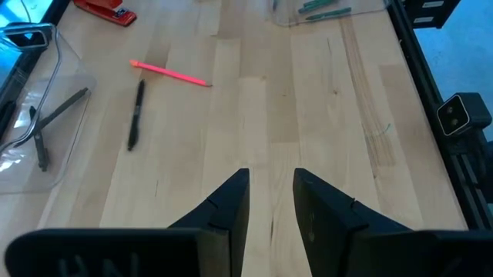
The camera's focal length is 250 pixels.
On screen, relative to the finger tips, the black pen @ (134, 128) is higher.
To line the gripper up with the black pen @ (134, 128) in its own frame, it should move 20.2cm to the left and 6.6cm down.
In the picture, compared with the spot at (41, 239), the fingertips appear higher.
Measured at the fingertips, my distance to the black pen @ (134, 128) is 36.7cm.
